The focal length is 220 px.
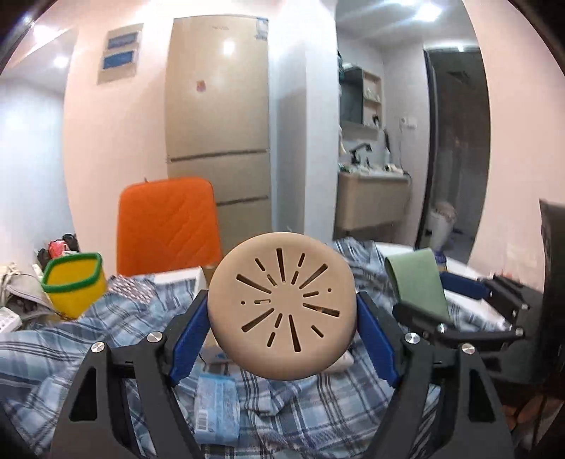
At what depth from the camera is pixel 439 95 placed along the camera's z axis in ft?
4.49

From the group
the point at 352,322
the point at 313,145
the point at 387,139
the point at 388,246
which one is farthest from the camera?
the point at 387,139

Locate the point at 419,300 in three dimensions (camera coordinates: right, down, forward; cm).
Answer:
(11.9, 5.6, 15.4)

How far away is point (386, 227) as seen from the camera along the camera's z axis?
7.084 feet

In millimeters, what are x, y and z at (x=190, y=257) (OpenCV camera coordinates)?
(-275, 67, 615)

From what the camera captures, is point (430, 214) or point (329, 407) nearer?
point (329, 407)

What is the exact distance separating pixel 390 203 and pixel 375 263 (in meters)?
1.42

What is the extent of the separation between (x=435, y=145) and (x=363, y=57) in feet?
3.69

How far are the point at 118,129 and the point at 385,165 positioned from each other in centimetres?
223.0

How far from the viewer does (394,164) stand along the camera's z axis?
1895mm

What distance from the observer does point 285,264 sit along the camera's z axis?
10.8 cm

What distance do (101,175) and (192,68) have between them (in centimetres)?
99.3

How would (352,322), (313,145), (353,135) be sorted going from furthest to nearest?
(353,135) → (313,145) → (352,322)

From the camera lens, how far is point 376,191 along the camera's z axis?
1.51 meters

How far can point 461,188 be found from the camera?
215.8 centimetres

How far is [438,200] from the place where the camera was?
201.9 cm

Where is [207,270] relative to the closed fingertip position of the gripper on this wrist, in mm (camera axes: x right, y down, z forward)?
(-134, 29, 247)

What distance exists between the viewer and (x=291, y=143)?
1.34 metres

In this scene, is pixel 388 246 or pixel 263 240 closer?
pixel 263 240

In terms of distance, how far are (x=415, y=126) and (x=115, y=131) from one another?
2467 millimetres

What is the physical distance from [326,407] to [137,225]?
677 mm

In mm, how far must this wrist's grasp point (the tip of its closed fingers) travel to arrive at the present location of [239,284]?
37

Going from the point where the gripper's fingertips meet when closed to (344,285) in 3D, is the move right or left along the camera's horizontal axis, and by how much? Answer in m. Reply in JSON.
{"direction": "right", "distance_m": 0.032}

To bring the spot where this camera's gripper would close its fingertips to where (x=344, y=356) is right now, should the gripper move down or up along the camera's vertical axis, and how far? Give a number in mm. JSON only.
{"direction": "down", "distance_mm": 111}

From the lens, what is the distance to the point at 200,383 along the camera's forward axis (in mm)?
174

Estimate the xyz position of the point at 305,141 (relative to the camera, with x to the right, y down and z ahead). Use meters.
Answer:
(0.142, -0.553, 1.191)

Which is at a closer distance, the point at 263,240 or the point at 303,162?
the point at 263,240
